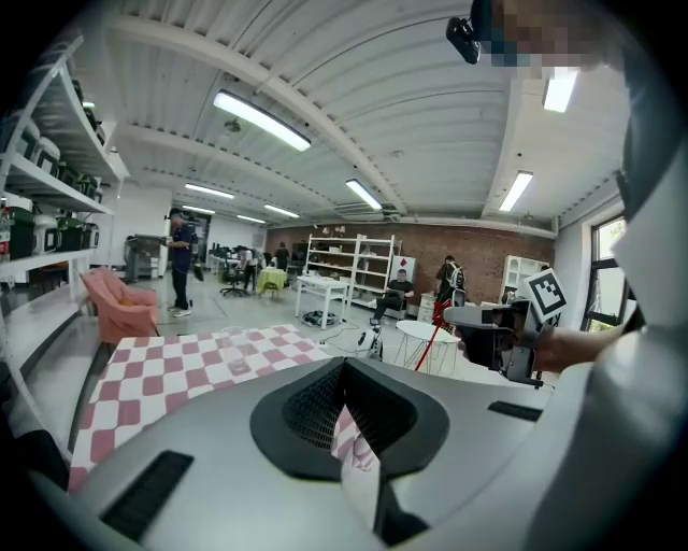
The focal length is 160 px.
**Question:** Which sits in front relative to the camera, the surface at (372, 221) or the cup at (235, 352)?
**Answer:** The cup at (235, 352)

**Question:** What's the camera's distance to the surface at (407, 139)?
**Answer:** 1.68 meters

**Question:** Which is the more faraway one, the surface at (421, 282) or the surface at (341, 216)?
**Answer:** The surface at (341, 216)

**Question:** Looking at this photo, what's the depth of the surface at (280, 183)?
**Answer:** 3.33 meters

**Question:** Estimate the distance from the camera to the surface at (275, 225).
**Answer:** 6.00 meters

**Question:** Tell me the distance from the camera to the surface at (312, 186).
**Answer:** 3.70 meters

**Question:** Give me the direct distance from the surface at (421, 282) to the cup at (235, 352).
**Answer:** 4.22 meters

